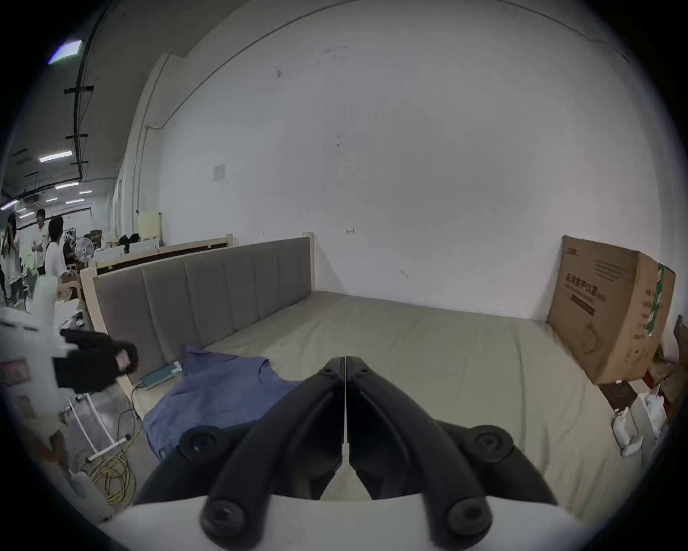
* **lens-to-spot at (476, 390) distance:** 17.4 inches.
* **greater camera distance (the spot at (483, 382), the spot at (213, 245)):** The spot at (213, 245).
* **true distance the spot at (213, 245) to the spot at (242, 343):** 44.5 inches.
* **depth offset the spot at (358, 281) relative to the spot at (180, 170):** -23.4 inches.
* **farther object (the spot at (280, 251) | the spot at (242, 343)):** The spot at (280, 251).
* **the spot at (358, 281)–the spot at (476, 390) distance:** 34.8 inches.
